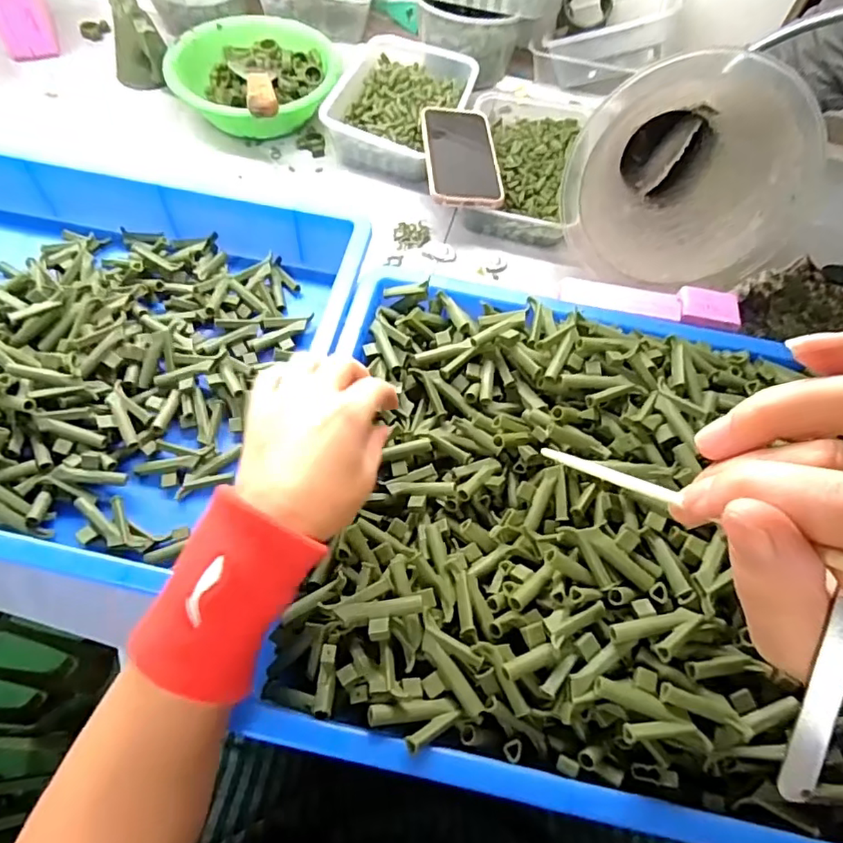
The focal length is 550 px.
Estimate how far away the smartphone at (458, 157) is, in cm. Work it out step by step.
Edge pixels: (463, 109), (463, 206)
True size across the view ≈ 10.9 cm
Size in pixels = 206 - 109 = 97 px
Distance = focal length × true size / size in pixels = 550 × 10.9 / 97 = 61.8 cm
